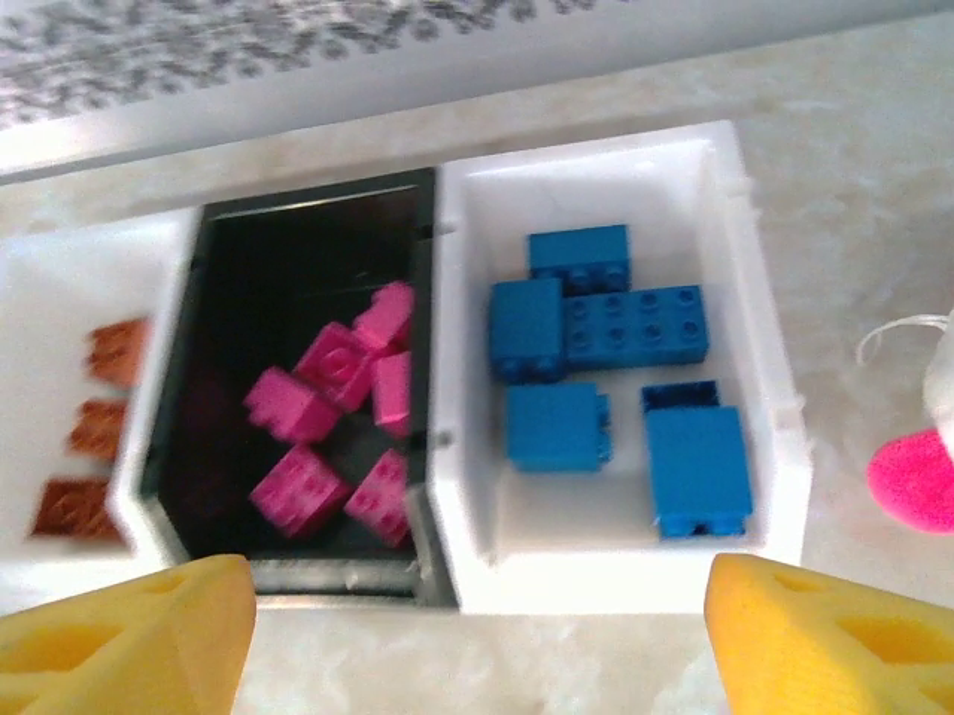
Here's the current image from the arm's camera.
| TCP advance needed to reach the pink brick at pixel column 300, row 495 | 15 centimetres. |
| range to the magenta brick at pixel column 336, row 364 from gripper tips | 22 centimetres. |
| the pink brick at pixel column 300, row 495 side-to-side offset from the gripper axis | 8 centimetres to the left. |
